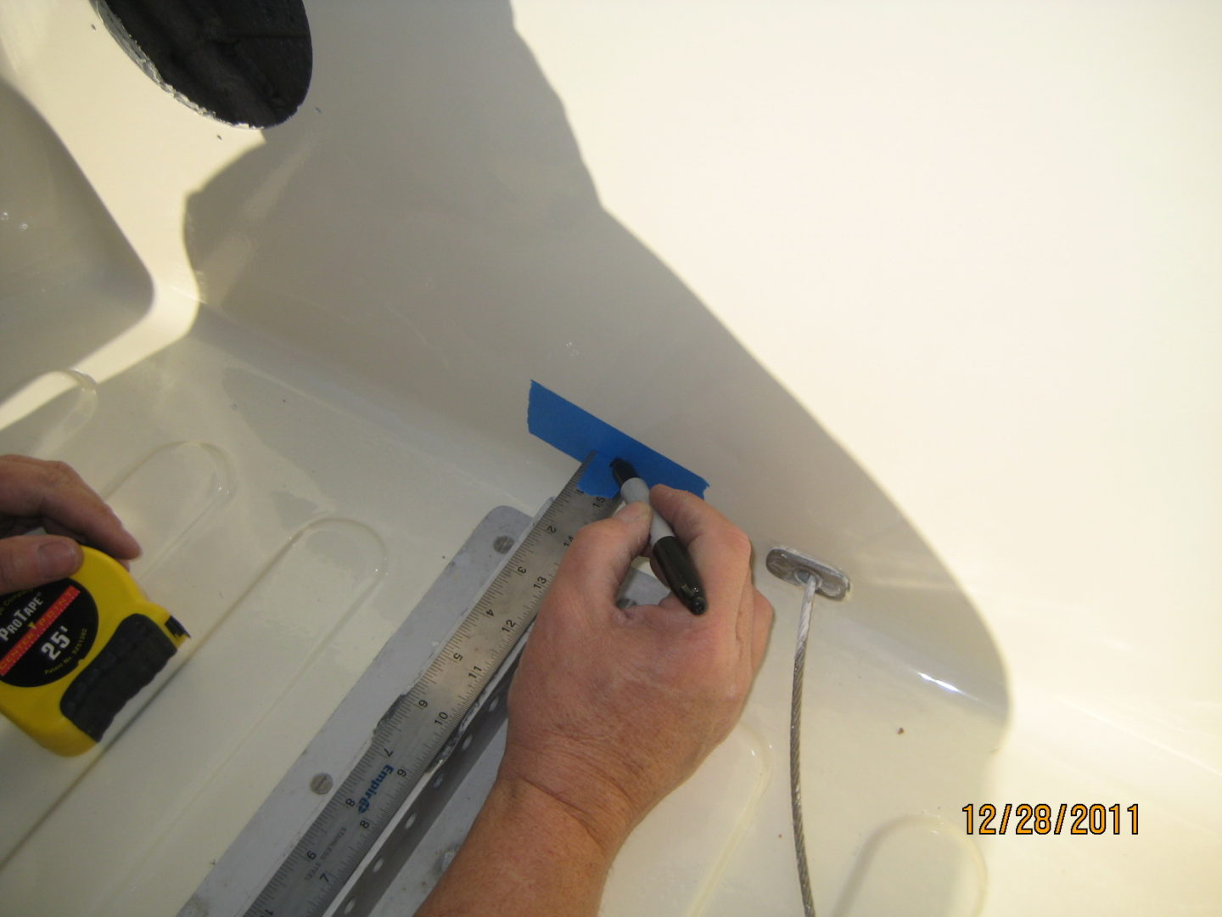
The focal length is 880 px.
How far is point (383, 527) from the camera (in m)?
0.511
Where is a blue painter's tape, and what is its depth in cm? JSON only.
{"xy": [602, 441], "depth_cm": 48.5}
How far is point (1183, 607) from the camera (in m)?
0.381
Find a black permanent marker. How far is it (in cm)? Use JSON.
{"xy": [664, 543], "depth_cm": 39.8}
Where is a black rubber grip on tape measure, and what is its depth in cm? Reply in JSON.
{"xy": [116, 675], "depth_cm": 43.3}
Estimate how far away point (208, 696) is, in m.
0.456
